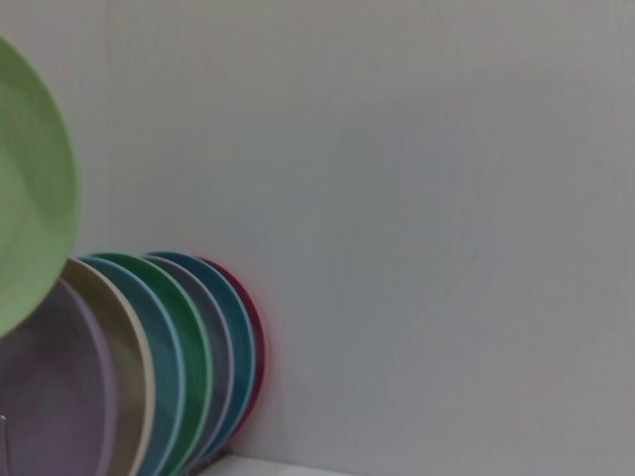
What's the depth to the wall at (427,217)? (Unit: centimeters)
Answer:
About 50.3 centimeters
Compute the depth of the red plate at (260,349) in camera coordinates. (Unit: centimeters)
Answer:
About 55.7 centimeters
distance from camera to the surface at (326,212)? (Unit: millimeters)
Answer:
About 542 millimeters
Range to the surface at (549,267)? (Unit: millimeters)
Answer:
About 461 millimeters
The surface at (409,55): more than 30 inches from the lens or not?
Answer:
No
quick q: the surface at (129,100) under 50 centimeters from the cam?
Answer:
No
